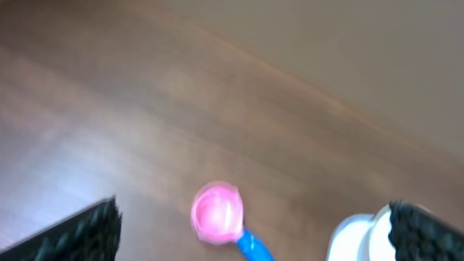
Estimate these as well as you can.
Do you know how wide the pink scoop near 217,213 is?

I'd say 0.077m.

